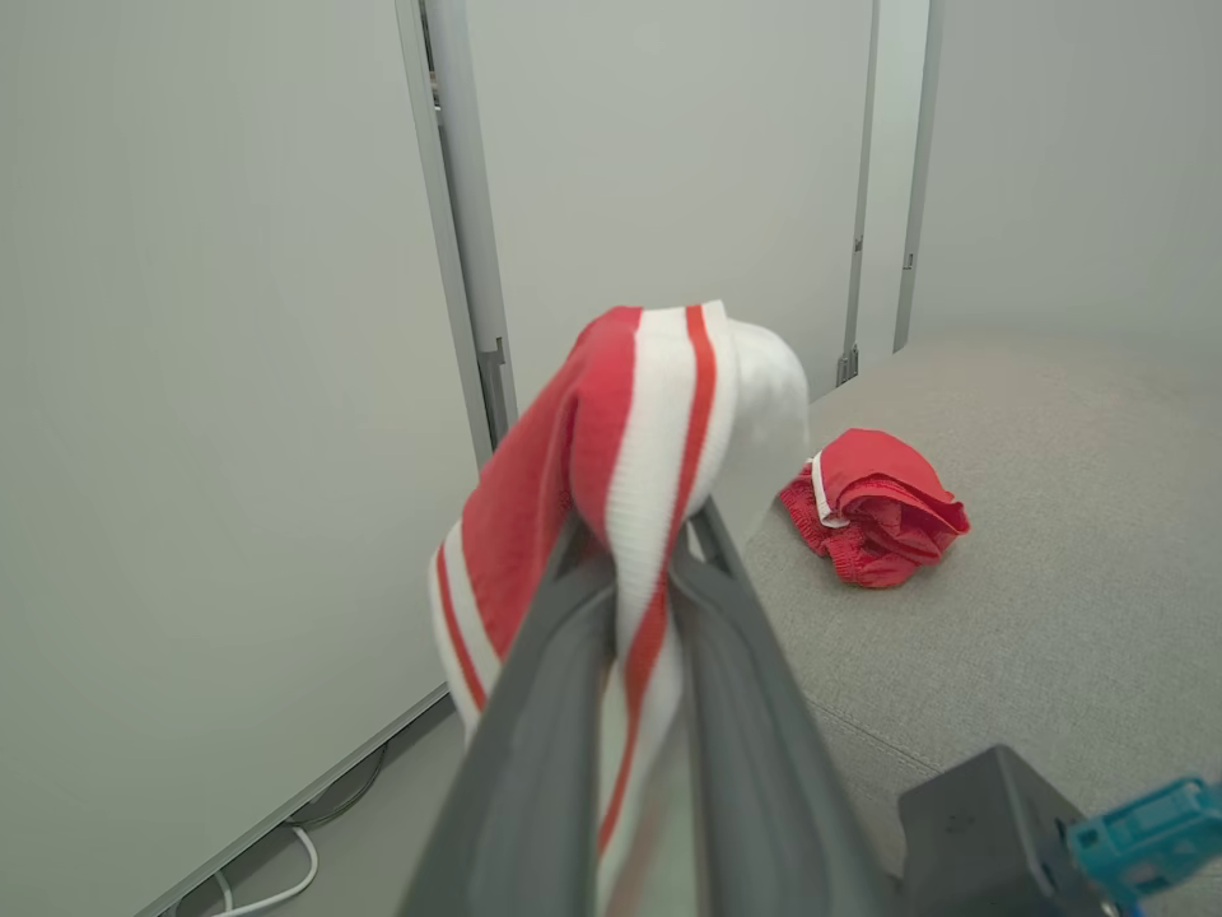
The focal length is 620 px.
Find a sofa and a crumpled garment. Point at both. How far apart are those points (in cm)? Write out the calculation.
Sofa: at (1094, 536), depth ≈ 54.4 cm
Crumpled garment: at (875, 508), depth ≈ 49.0 cm
Gap across the image ≈ 21.7 cm
Depth gap = 54.4 - 49.0 = 5.4 cm
Distance = √(gap across the image² + depth gap²) = √(21.7² + 5.4²) = 22.4 cm
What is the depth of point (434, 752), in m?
0.814
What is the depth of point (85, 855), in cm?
51.7
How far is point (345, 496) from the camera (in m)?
0.648
